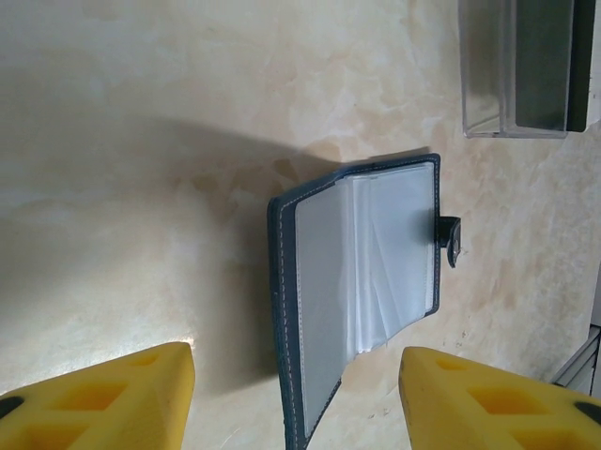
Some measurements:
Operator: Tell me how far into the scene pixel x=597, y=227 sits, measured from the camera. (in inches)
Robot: 20.3 in
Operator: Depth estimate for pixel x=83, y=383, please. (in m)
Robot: 0.070 m
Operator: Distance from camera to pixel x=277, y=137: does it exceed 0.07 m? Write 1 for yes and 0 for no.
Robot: 1
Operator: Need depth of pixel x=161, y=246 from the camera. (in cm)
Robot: 13.0 cm
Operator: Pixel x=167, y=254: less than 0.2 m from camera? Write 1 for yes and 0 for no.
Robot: 1
